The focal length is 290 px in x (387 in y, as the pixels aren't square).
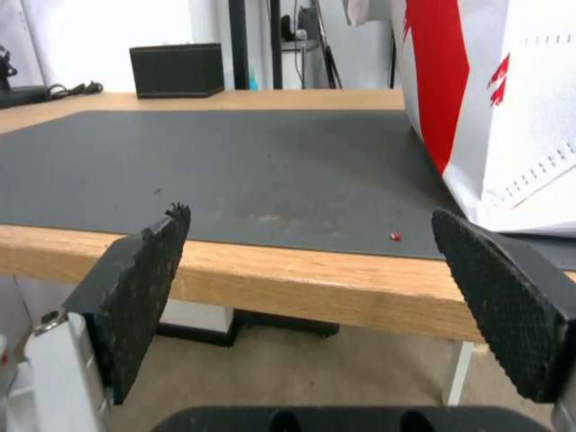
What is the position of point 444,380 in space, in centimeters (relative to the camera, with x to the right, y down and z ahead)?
(55.0, 44.6, 103.4)

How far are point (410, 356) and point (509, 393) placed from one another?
1.018ft

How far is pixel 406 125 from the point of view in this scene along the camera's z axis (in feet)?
1.57

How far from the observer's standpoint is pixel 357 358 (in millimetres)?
1122

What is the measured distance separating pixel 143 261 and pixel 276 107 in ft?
1.88

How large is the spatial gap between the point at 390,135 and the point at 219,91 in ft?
1.82

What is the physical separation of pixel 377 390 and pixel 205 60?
96.0 centimetres

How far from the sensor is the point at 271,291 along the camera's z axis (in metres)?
0.23

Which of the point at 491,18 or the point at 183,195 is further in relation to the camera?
the point at 183,195

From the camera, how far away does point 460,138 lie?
232 mm

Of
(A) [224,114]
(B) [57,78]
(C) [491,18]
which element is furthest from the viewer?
(B) [57,78]

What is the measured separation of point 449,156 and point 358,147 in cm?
17.3

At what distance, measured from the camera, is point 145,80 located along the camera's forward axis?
76.6 centimetres

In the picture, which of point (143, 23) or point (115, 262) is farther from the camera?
point (143, 23)

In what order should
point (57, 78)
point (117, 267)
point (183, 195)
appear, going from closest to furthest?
point (117, 267)
point (183, 195)
point (57, 78)

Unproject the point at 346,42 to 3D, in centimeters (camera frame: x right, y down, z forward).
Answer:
(55.4, -125.2, 284.9)

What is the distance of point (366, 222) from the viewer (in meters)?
0.26

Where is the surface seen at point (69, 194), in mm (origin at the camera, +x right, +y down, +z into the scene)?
(-253, -16, 335)

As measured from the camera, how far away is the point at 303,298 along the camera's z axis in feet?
0.74

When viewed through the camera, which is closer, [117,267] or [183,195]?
[117,267]

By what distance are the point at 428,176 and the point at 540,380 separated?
0.28 meters

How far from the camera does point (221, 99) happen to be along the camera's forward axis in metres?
0.73

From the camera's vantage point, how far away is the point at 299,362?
3.673ft
